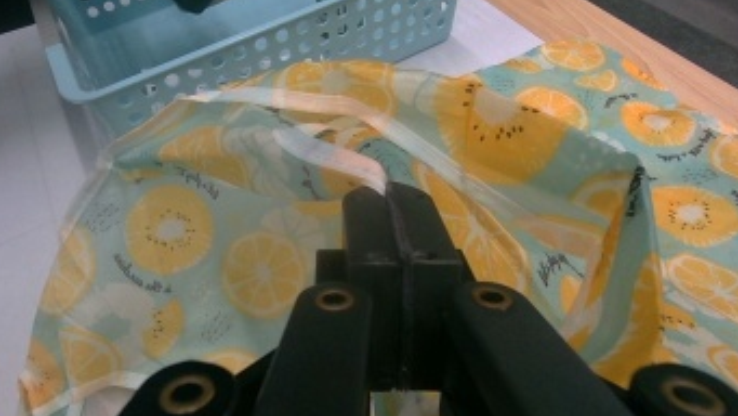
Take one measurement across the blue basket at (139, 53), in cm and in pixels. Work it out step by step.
Physical size ≈ 28.0 cm
Opposite edges: (49, 57), (454, 0)
Size in the image = √((454 − 49)² + (57 − 0)²) = 409 px
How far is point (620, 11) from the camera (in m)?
1.447
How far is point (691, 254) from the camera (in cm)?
25.9
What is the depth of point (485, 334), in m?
0.065
